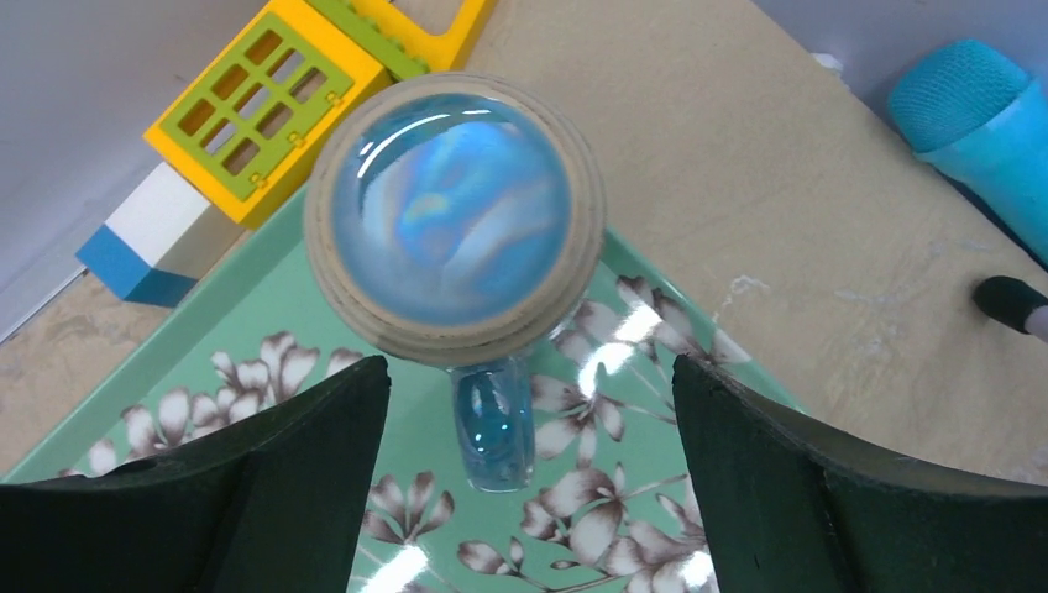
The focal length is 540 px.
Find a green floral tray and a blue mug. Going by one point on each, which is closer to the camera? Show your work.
Green floral tray: at (148, 408), depth ≈ 25.3 cm
Blue mug: at (454, 216), depth ≈ 14.2 cm
Compare the depths: 14.2 < 25.3
Closer to the camera: blue mug
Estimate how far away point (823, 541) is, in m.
0.07
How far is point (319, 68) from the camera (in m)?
0.24
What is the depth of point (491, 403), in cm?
16.0
